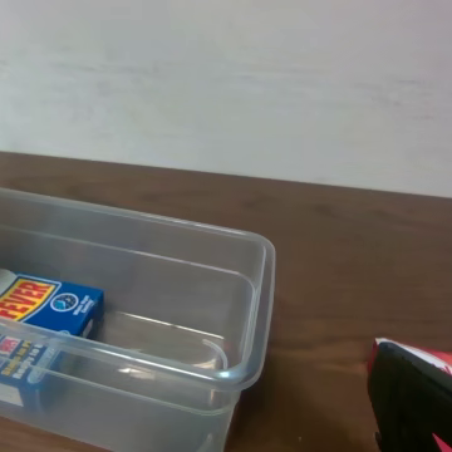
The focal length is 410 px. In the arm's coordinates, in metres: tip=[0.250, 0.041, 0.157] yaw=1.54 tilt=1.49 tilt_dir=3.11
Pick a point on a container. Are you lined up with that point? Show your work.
Container: at (152, 383)
Where the gripper would land if it went straight down: below the image
Gap right in the image ≈ -0.008 m
Gap up in the image ≈ 0.068 m
Image right, in the arm's axes = (cos(yaw), sin(yaw)) = (cos(1.54), sin(1.54)) = (0.031, 1.000)
Image up, in the arm's axes = (-sin(yaw), cos(yaw)) = (-1.000, 0.031)
Move = gap right × image right + gap up × image up = -0.008 × (0.031, 1.000) + 0.068 × (-1.000, 0.031) = (-0.068, -0.006) m
New position = tip + move = (0.250, 0.041) + (-0.068, -0.006) = (0.182, 0.035) m
Length of the move = √((-0.068)² + (-0.006)²) = 0.068 m
Lined up (within 0.02 m)? 0.068 ≥ 0.02, so no
